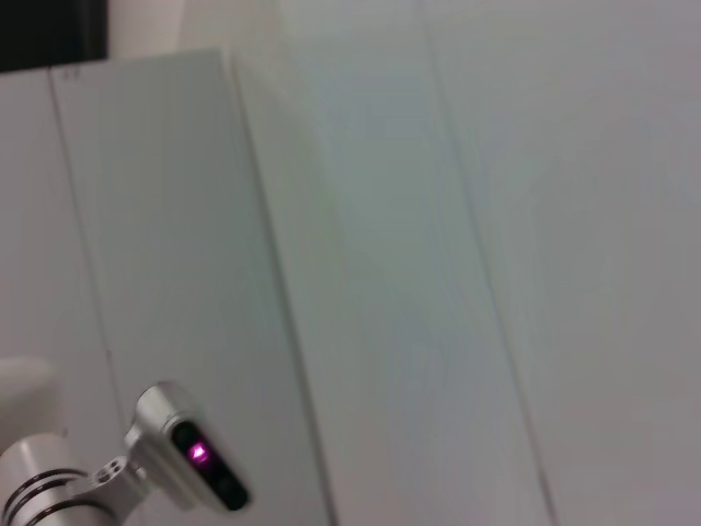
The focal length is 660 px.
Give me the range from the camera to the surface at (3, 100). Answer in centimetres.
144.7cm from the camera.
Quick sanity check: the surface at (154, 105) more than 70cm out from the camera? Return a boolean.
true
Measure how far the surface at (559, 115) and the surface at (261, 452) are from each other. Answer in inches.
About 44.9in apart.
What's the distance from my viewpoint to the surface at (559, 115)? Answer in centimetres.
Somewhere near 52.1cm.
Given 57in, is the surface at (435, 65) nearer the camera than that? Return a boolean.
true
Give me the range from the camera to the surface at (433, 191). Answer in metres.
Looks like 0.725m.
